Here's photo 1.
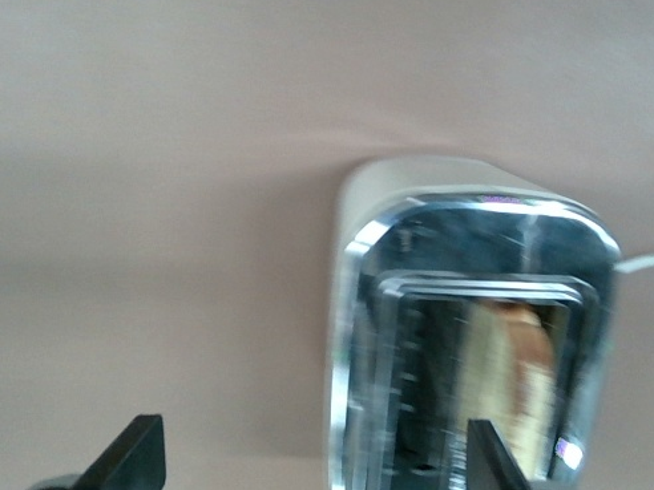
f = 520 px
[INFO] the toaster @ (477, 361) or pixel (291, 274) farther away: pixel (291, 274)
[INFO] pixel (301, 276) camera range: 0.455 meters
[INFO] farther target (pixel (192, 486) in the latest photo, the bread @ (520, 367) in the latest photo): pixel (192, 486) in the latest photo
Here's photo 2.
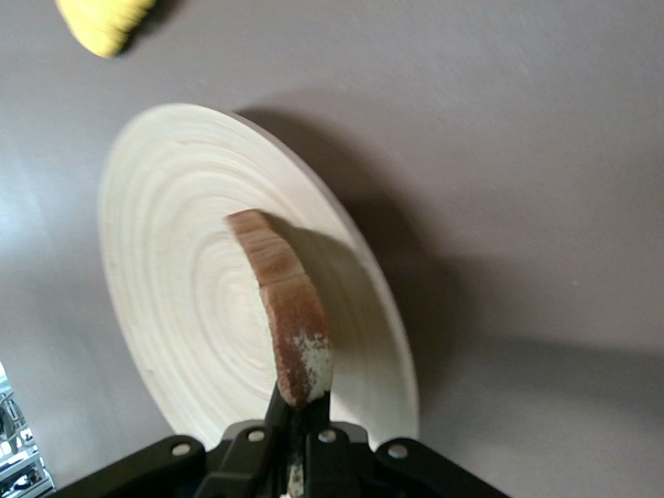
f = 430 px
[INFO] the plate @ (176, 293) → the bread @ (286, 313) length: 0.242 meters
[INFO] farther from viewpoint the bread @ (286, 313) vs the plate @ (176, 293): the plate
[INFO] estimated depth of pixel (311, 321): 0.139 meters
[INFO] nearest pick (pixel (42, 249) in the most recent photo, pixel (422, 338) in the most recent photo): pixel (422, 338) in the most recent photo
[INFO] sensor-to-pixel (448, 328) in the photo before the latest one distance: 0.278 meters
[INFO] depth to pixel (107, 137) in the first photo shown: 0.422 meters
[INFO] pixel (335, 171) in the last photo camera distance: 0.231 meters
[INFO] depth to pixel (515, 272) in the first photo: 0.263 meters
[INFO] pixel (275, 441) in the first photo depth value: 0.502 meters
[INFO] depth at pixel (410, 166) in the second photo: 0.202 meters
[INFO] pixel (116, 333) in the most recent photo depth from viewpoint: 0.516 meters
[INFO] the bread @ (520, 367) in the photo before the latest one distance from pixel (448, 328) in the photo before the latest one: 0.042 meters
